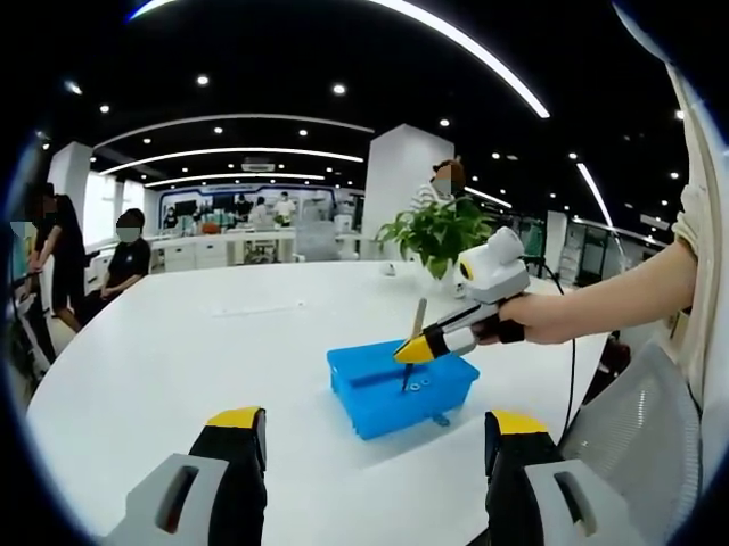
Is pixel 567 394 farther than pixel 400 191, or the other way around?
pixel 400 191

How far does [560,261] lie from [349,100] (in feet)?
16.997

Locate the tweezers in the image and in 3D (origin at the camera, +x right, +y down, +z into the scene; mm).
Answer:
(418,320), at (48, 29, 287)

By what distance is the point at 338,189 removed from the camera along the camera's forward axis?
16.234 feet

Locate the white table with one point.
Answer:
(172, 342)

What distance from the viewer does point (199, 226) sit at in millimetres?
3903

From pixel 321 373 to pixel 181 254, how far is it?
8.279ft

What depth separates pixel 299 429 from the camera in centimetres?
23.1

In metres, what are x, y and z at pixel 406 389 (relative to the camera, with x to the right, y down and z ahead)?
(0.038, 0.130, 0.318)

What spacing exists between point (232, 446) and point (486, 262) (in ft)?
0.875

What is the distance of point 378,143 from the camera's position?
321.9 cm

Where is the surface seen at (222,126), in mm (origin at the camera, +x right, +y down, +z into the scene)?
(-2627, -2864, 2640)

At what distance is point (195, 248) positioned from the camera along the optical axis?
1.920 metres

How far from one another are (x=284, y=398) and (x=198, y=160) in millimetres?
6079

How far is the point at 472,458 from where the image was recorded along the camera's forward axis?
20.4cm

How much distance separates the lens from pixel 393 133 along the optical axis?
287.8 cm

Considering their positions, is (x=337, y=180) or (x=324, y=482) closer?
(x=324, y=482)

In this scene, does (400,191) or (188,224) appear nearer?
(400,191)

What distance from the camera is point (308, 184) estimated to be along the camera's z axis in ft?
15.858
